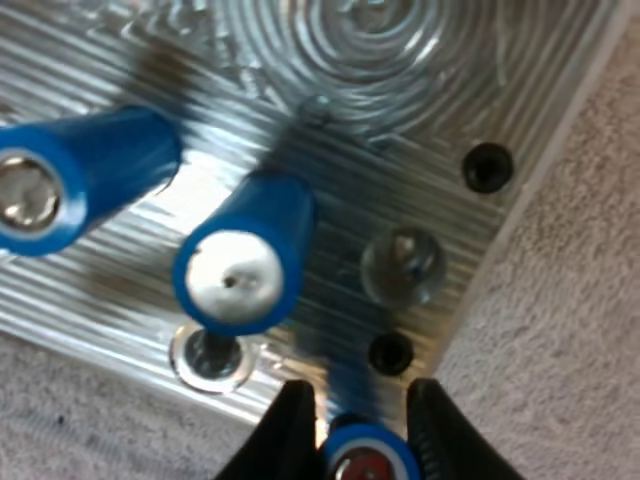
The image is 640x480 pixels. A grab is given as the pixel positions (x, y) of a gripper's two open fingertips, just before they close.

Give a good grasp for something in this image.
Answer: [[253, 345], [299, 105]]

